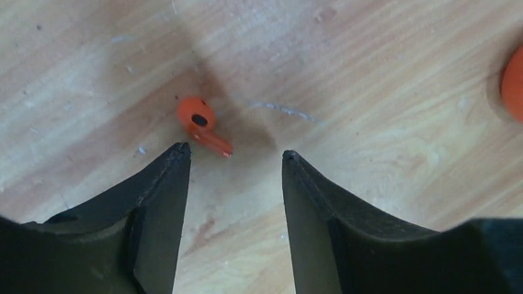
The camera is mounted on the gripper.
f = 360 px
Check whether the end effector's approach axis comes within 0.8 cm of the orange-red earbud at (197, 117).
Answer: no
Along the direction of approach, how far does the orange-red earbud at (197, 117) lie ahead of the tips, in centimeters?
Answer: 1.0 cm
